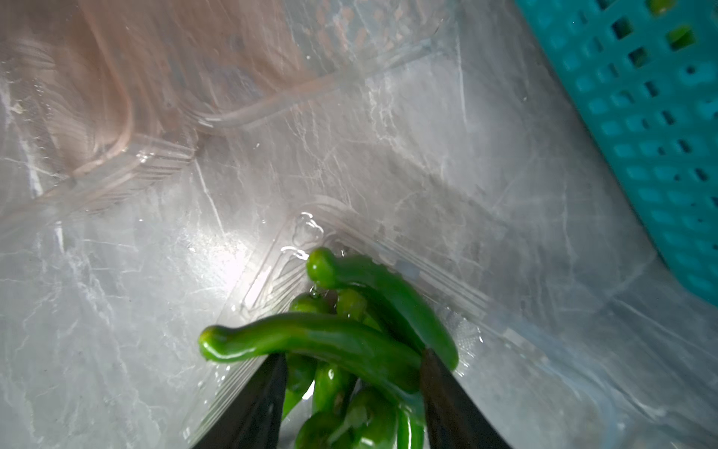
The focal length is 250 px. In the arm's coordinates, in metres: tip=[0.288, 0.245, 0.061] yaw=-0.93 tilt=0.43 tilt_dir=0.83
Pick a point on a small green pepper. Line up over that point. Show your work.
Small green pepper: pixel (407, 315)
Where the gripper would land: (353, 363)
Error right in the picture ≈ 0.023 m
Error up in the picture ≈ 0.012 m
Picture right, in the arm's axes = (cos(yaw), sin(yaw)) = (cos(-0.93), sin(-0.93)) = (0.598, -0.802)
Picture up, in the arm's axes = (-sin(yaw), cos(yaw)) = (0.802, 0.598)
Move = error right × picture right + error up × picture up = 0.023 × (0.598, -0.802) + 0.012 × (0.802, 0.598) = (0.023, -0.011) m
Goal = tip + move = (0.288, 0.245) + (0.023, -0.011) = (0.311, 0.234) m
Distance to move = √(0.023² + (-0.011)²) = 0.025 m
Lined up before the move (within 0.02 m)? 0.025 ≥ 0.02, so no
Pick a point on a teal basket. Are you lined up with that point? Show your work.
Teal basket: pixel (632, 53)
Where the gripper would land: (353, 363)
Error right in the picture ≈ 0.097 m
Error up in the picture ≈ 0.107 m
Picture right, in the arm's axes = (cos(yaw), sin(yaw)) = (cos(-0.93), sin(-0.93)) = (0.598, -0.802)
Picture up, in the arm's axes = (-sin(yaw), cos(yaw)) = (0.802, 0.598)
Move = error right × picture right + error up × picture up = 0.097 × (0.598, -0.802) + 0.107 × (0.802, 0.598) = (0.144, -0.014) m
Goal = tip + move = (0.288, 0.245) + (0.144, -0.014) = (0.432, 0.231) m
Distance to move = √(0.144² + (-0.014)²) = 0.145 m
Lined up (within 0.02 m)? 0.145 ≥ 0.02, so no
